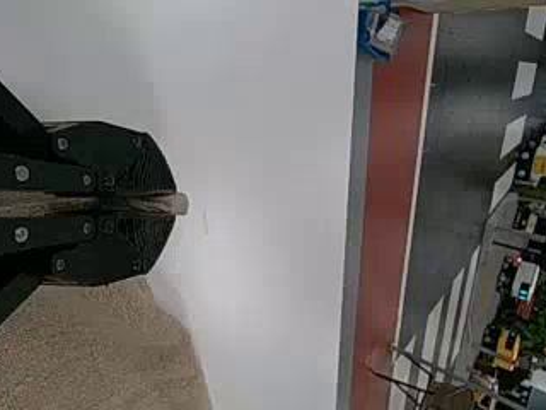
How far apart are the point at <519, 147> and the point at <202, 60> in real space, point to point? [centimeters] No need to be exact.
840 centimeters
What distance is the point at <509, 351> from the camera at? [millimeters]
7798 millimeters
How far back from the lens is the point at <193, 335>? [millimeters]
305 millimeters
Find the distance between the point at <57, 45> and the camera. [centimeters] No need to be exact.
19 centimeters
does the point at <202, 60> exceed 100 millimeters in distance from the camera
Yes
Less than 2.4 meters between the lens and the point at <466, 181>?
No
